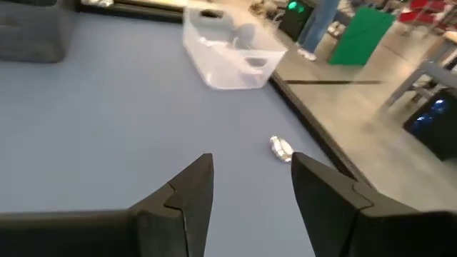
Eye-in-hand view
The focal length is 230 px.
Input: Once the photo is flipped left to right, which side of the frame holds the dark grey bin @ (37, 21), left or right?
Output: right
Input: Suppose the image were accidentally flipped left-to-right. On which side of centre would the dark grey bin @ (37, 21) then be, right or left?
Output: right
